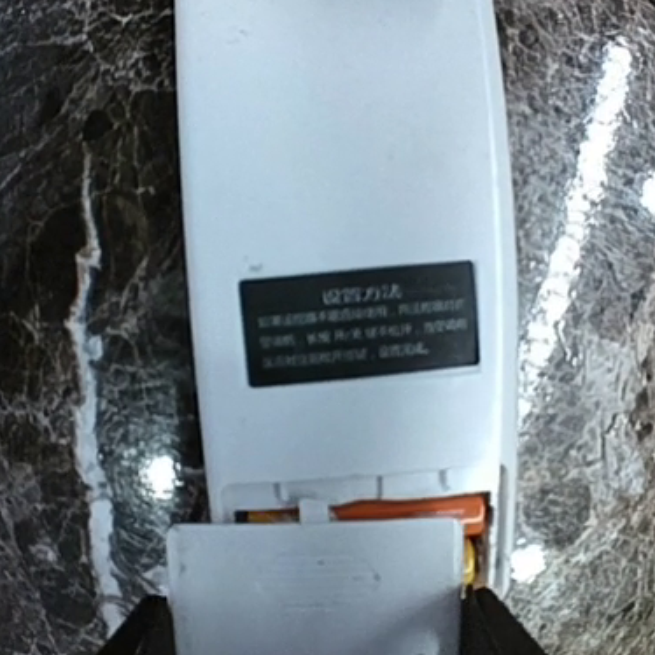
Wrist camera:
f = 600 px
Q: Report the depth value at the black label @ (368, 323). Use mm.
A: Its depth is about 92 mm.
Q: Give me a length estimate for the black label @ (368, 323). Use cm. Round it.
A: close to 4 cm
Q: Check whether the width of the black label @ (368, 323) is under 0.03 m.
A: yes
